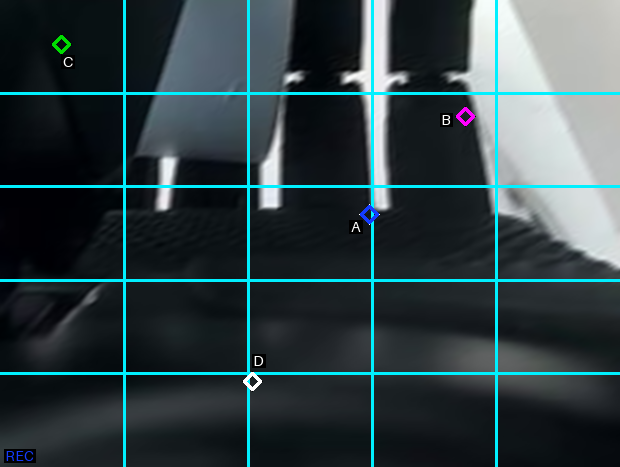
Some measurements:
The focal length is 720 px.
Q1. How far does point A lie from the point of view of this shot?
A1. 10.0 cm, roughly.

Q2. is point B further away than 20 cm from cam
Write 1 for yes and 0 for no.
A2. 0

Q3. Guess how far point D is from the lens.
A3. 6.2 cm or so.

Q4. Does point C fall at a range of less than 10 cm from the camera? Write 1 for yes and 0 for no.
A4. 1

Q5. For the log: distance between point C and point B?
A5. It's about 9.2 cm.

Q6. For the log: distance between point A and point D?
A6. 4.3 cm or so.

